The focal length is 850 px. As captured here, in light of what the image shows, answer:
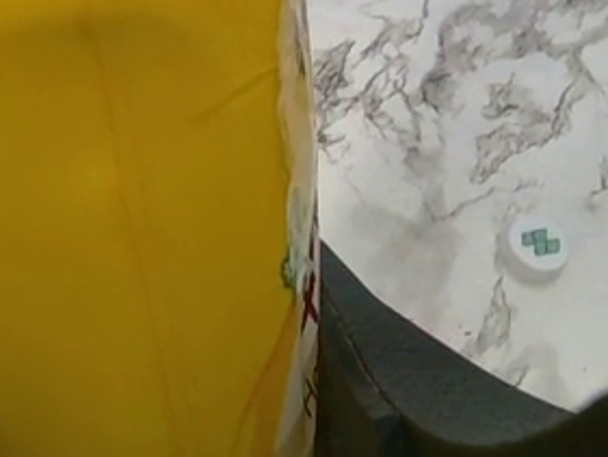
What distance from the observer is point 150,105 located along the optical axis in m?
0.065

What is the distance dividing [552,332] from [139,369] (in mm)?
347

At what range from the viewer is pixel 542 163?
0.443m

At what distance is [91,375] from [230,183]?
0.074ft

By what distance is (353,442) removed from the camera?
82 millimetres

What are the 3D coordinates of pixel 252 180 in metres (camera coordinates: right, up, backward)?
(-0.005, 0.004, -0.072)

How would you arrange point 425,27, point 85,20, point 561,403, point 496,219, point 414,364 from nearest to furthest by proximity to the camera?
1. point 85,20
2. point 414,364
3. point 561,403
4. point 496,219
5. point 425,27

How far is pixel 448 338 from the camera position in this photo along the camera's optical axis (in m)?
0.389

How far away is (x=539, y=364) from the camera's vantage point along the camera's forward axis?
0.392 meters

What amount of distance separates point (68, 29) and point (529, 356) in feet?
1.177

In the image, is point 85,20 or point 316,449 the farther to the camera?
point 316,449

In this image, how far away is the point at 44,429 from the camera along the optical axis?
82 millimetres

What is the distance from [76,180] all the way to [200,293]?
16mm

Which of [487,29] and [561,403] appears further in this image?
[487,29]

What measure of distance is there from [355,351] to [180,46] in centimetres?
4.2

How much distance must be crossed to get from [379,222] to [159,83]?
34.9 cm

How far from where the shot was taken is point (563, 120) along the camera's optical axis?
1.507 ft

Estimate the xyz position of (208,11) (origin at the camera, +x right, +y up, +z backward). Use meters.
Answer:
(-0.007, 0.017, -0.064)

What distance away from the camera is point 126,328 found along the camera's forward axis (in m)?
0.075

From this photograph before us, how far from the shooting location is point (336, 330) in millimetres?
99

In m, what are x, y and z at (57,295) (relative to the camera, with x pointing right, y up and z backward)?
(-0.021, -0.006, -0.072)

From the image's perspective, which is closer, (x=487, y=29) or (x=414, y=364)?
(x=414, y=364)

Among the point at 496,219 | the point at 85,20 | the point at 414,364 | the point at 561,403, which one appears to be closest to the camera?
the point at 85,20
